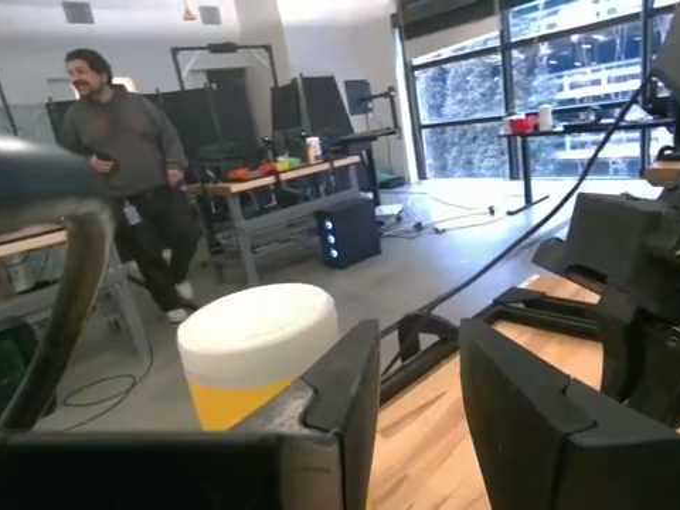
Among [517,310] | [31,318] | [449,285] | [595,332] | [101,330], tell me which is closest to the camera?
[595,332]

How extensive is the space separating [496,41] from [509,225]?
82.78 inches

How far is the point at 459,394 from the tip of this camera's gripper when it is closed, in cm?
46.5

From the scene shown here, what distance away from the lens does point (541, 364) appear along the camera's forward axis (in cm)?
7.7

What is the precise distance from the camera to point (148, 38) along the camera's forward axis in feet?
14.889

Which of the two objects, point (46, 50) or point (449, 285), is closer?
point (449, 285)

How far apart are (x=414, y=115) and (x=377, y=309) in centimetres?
341.7

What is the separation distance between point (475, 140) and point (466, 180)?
1.507 feet

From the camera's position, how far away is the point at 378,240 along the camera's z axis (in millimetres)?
3991

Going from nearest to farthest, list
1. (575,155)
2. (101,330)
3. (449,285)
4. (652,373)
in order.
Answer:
1. (652,373)
2. (449,285)
3. (101,330)
4. (575,155)

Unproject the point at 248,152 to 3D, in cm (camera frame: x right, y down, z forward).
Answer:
(-74.7, -85.1, 390.1)

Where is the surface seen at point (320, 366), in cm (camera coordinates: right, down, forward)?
(-0.3, 1.9, 7.9)

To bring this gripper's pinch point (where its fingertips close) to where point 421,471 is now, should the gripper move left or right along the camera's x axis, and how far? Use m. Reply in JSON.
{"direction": "right", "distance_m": 0.058}

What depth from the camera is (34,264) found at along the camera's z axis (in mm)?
2963

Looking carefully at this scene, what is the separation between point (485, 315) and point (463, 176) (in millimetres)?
4893

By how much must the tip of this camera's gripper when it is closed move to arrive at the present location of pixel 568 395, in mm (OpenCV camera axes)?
(13, 1, -43)

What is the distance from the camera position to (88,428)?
7.423 ft

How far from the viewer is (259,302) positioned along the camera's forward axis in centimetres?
32.6

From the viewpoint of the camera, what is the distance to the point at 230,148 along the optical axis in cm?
386.4

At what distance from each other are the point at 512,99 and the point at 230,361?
517.8 cm

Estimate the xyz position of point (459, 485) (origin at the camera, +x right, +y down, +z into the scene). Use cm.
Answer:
(10.9, 20.9, 40.5)

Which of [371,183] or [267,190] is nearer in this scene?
[267,190]

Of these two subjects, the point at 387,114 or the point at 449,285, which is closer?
the point at 449,285

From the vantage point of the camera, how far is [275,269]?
414.1 cm

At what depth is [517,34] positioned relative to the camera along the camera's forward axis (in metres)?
4.576

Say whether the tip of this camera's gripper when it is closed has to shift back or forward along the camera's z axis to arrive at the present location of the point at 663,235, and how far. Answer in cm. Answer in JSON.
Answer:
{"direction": "forward", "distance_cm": 4.9}

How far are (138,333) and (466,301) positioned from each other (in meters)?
2.018
